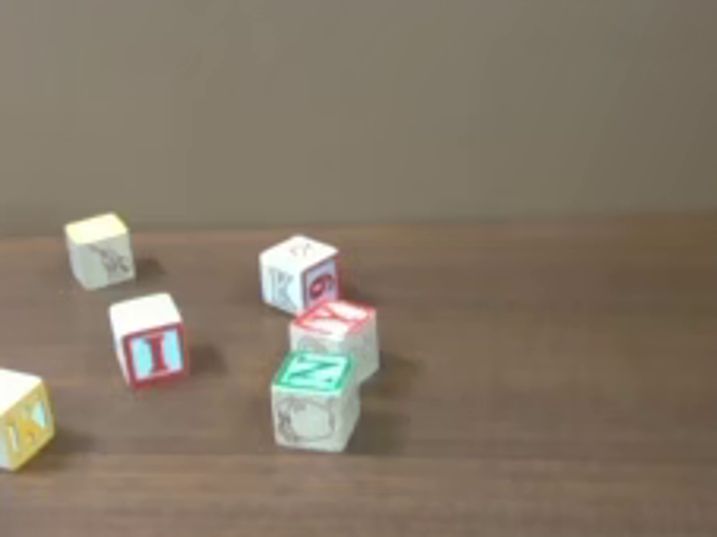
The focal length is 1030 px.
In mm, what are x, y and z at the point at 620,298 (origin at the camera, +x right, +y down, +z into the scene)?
(133, 15, 530)

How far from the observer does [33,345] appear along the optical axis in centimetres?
51.6

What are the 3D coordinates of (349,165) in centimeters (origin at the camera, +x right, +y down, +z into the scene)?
(-0.6, -6.2, 62.0)

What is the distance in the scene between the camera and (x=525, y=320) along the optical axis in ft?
1.690

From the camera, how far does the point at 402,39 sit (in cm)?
58.2

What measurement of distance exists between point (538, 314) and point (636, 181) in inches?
5.66

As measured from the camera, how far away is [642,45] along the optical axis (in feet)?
1.906

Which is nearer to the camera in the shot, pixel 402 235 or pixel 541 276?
pixel 541 276

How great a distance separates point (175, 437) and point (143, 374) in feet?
0.161

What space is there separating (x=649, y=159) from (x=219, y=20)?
0.263 metres

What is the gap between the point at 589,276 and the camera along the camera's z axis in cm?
55.4

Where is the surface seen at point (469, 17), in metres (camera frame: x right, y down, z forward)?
(0.061, -0.140, 0.576)

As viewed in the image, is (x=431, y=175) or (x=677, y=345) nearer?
(x=677, y=345)

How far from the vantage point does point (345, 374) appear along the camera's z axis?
42.4cm

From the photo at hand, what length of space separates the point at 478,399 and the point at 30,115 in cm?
33.2

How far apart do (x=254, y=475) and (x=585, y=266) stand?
24.0 cm

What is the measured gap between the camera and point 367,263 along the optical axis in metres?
0.579

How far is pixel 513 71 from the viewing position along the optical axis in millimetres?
590

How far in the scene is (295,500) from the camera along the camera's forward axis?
398 mm

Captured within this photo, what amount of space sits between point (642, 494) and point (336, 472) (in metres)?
0.118

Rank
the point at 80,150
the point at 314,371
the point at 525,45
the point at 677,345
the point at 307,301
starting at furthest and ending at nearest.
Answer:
the point at 80,150 > the point at 525,45 > the point at 307,301 > the point at 677,345 > the point at 314,371

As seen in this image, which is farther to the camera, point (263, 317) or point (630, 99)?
point (630, 99)

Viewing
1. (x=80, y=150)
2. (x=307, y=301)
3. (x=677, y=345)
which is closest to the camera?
(x=677, y=345)
